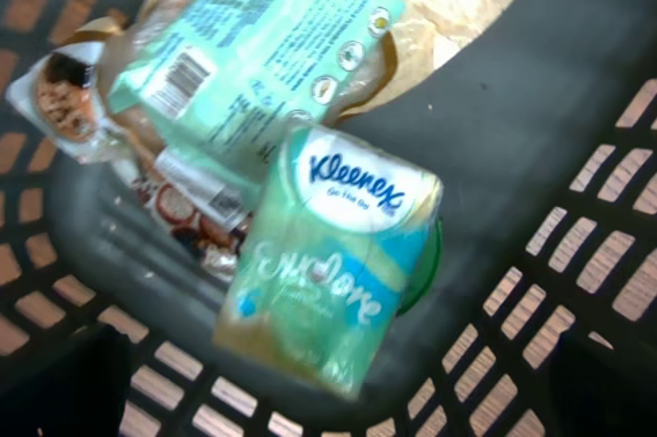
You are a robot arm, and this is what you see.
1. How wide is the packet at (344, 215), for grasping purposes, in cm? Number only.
5.0
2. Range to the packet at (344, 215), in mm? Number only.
129
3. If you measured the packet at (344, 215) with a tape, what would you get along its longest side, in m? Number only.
0.074
